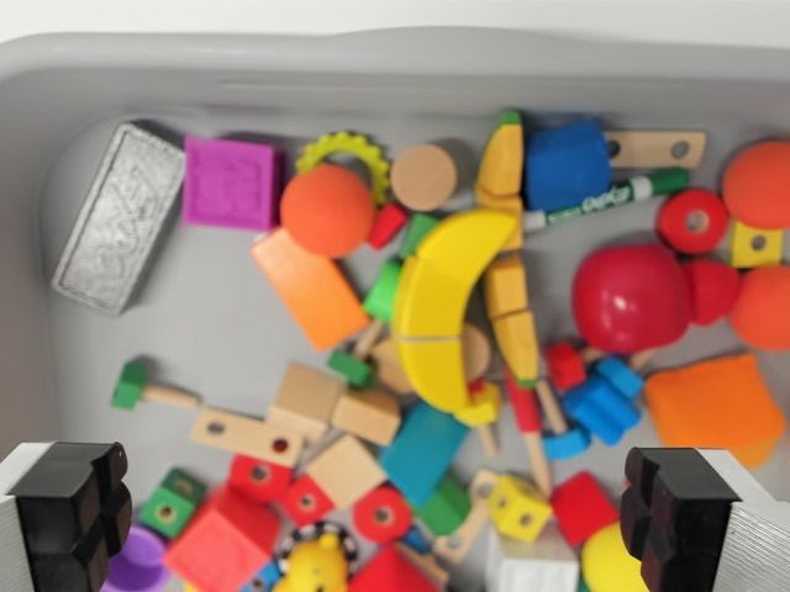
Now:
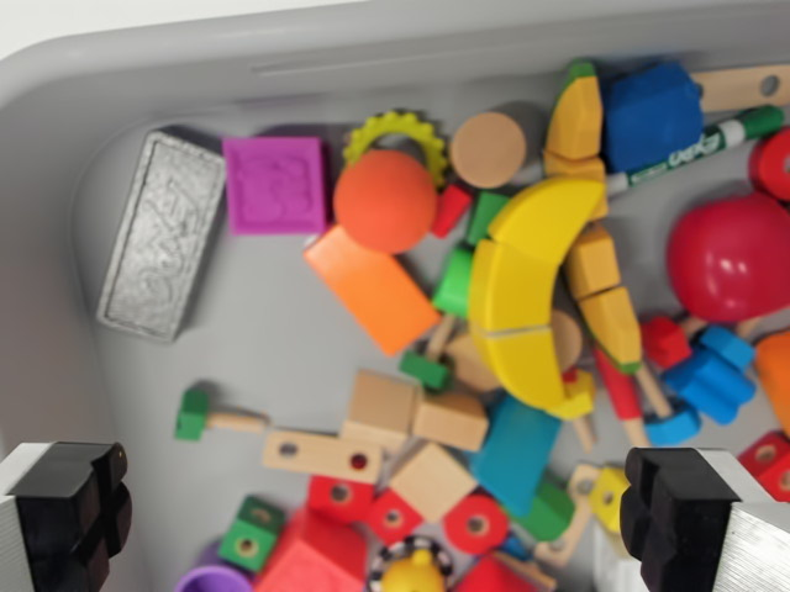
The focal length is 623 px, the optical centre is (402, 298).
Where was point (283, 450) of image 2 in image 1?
[211, 428]
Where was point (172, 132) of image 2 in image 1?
[142, 125]
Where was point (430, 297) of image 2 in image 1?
[361, 302]
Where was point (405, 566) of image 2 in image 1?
[312, 548]
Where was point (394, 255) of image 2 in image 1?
[332, 260]
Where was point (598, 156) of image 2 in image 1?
[518, 194]
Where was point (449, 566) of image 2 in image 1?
[354, 552]
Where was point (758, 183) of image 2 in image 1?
[662, 234]
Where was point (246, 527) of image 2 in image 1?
[168, 495]
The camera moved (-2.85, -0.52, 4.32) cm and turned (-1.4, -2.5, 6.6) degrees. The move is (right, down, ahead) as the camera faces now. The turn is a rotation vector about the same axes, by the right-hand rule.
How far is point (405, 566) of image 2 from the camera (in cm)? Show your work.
In image 1: (312, 548)
Lens distortion: small
With the camera's turn undone = (312, 548) rotated by (1.4, 2.5, -6.6) degrees = (368, 536)
Disparity in x = 368 - 405 = -37 px
Pixels from centre = 368 - 402 = -34 px
Depth = (focal length × move right - pixels from centre × move ahead) / disparity = (623 × (-2.85) - (-34) × 4.32) / (-37) = (-1775.55 - (-146.88)) / (-37) = -1628.67 / (-37) = 44.0 cm
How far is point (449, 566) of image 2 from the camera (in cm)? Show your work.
In image 1: (354, 552)
Lens distortion: small
With the camera's turn undone = (354, 552) rotated by (1.4, 2.5, -6.6) degrees = (410, 536)
Disparity in x = 410 - 449 = -39 px
Pixels from centre = 410 - 402 = 8 px
Depth = (focal length × move right - pixels from centre × move ahead) / disparity = (623 × (-2.85) - 8 × 4.32) / (-39) = (-1775.55 - 34.56) / (-39) = -1810.11 / (-39) = 46.4 cm
